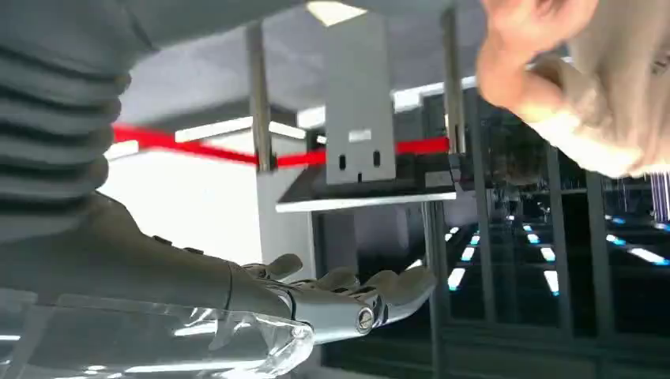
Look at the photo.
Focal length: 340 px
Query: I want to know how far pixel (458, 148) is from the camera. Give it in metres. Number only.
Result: 1.20
